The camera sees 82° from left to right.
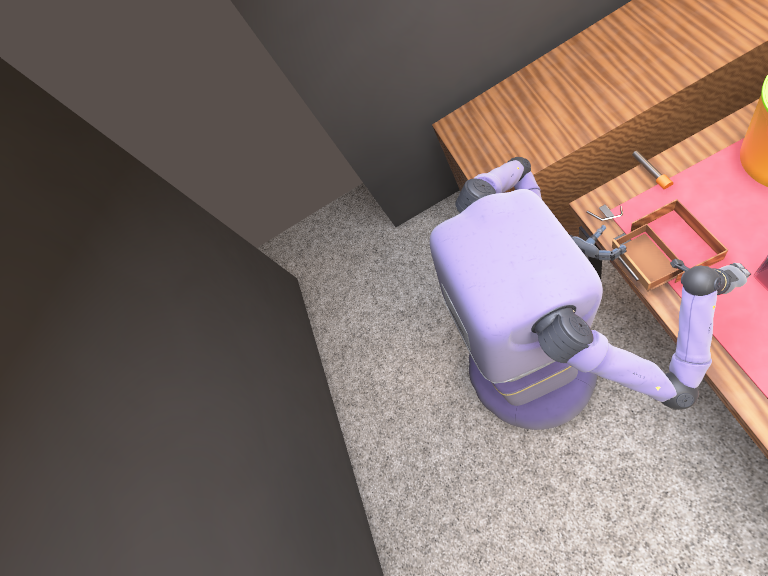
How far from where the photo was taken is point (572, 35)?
84.24 inches

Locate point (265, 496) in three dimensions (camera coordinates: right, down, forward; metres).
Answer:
(-0.429, 0.754, 1.593)

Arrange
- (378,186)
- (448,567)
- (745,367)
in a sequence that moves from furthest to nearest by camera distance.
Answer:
(378,186) > (448,567) > (745,367)

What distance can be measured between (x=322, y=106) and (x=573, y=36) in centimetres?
127.6

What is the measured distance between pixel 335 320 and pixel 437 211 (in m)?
0.937

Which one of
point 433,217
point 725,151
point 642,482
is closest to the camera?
point 725,151

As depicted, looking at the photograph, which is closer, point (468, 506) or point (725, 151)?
point (725, 151)

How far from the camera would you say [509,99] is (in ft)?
6.474

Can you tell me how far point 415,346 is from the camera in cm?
246.4

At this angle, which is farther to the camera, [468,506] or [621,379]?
[468,506]

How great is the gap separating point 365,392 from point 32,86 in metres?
1.961

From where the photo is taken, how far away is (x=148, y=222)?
179.2 cm

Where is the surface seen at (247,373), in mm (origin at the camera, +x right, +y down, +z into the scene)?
(-585, 366, 1887)

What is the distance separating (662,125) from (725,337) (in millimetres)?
980

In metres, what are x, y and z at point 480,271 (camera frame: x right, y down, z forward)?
(0.256, -0.044, 1.167)

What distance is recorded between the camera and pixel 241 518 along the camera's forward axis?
1.434 metres

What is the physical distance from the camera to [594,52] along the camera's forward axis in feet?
6.204

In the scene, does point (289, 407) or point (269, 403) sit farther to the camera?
point (289, 407)

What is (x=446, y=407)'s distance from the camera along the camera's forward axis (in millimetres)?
2260

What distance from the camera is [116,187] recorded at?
1.719m

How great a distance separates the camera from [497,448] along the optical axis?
2087 millimetres

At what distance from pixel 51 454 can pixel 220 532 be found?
550 millimetres

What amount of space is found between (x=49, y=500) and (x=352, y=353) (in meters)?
1.740
